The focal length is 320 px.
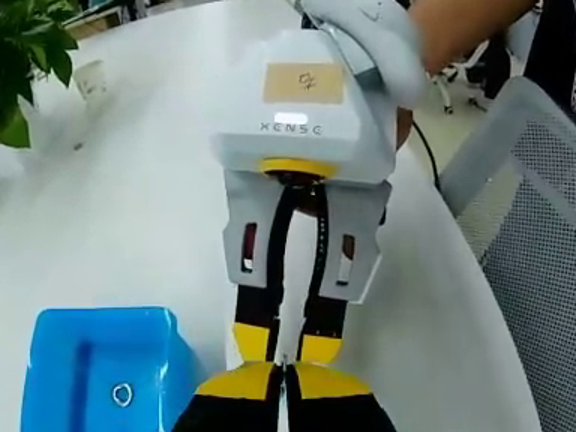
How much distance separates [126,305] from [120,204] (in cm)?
13.5

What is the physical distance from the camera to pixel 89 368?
0.200 m

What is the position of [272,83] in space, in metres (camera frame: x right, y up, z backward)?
(-0.005, 0.043, -0.097)

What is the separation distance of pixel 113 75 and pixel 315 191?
73.4 centimetres

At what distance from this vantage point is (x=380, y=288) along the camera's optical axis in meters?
0.247

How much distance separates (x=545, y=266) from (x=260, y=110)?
286 millimetres

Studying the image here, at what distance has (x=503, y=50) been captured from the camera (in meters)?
1.501

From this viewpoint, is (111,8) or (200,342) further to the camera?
(111,8)

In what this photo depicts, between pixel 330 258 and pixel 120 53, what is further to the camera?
pixel 120 53

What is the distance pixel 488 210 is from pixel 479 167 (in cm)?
4.7

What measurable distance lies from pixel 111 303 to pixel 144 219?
0.100m

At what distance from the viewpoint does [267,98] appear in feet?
0.317

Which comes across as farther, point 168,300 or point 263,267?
point 168,300

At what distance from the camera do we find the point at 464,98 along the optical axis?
1.954m

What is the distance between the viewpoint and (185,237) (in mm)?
293

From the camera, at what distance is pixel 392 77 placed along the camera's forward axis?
3.78 inches

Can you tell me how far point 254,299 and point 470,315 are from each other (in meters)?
0.183

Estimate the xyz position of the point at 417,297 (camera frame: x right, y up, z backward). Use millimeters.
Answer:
(107, -67, -238)

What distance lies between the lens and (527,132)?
0.235 m

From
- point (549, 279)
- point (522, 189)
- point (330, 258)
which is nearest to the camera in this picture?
point (330, 258)

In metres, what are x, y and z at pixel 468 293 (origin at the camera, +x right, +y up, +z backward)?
(0.157, -0.066, -0.236)

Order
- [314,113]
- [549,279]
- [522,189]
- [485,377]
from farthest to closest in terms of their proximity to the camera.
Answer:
[522,189] → [549,279] → [485,377] → [314,113]

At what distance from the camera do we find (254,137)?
9.9cm
